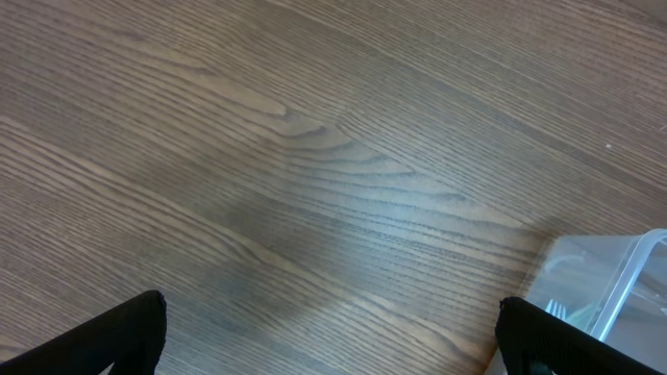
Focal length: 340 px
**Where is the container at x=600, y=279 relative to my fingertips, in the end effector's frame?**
right by 19.2cm / down by 9.3cm / forward by 11.7cm

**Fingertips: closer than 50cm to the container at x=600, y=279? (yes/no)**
yes

